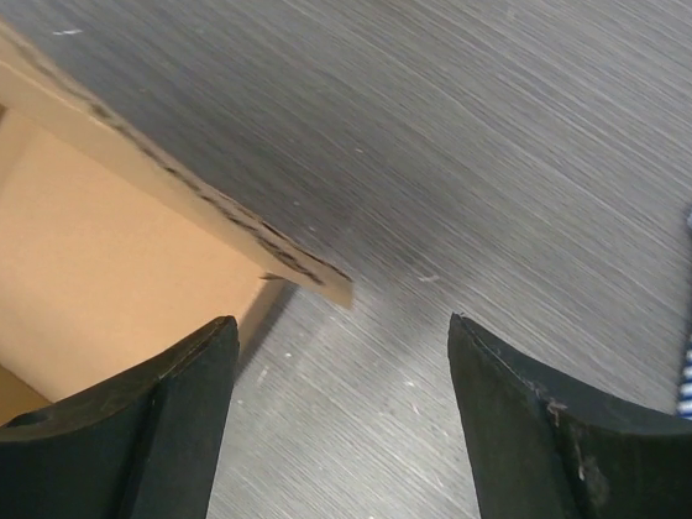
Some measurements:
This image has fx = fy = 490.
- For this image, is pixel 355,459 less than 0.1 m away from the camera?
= No.
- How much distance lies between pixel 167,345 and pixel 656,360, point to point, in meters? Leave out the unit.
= 0.334
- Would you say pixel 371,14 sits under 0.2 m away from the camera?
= No.
